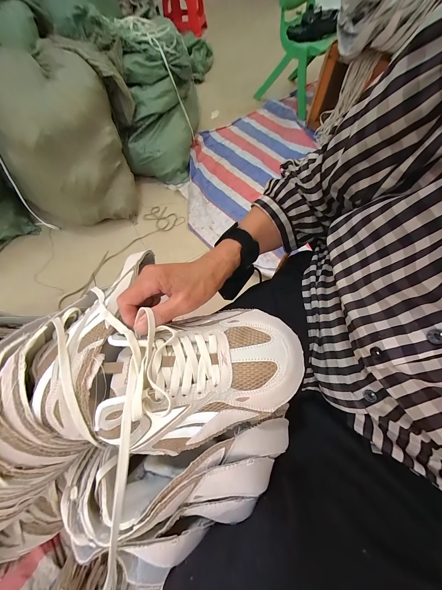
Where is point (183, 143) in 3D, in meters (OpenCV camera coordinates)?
(-0.165, -0.664, 0.974)

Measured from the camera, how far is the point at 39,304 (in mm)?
821

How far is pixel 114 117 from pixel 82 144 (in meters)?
0.33

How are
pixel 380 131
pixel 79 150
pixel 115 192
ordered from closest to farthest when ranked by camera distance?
1. pixel 380 131
2. pixel 79 150
3. pixel 115 192

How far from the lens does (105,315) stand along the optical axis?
248 millimetres

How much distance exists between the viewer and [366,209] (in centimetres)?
20.8

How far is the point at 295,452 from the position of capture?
10.24 inches

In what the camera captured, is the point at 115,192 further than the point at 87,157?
Yes

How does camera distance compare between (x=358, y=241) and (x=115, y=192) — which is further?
(x=115, y=192)

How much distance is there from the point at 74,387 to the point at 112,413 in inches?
1.93

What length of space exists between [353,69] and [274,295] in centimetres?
114.1

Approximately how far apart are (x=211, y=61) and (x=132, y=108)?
906 millimetres

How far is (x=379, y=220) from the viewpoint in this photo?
7.54 inches

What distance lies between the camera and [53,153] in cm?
65.5

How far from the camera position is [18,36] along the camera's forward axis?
0.77m

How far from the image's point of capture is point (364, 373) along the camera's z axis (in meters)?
0.23

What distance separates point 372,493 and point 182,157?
4.030ft

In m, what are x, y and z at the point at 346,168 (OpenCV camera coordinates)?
(0.120, -0.120, 0.211)

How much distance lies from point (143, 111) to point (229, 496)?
1169 mm

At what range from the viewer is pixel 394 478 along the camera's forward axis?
221 millimetres

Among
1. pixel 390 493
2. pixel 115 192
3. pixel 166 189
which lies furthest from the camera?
pixel 166 189

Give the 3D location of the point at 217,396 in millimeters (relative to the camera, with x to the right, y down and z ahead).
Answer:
(-3, 96, 211)
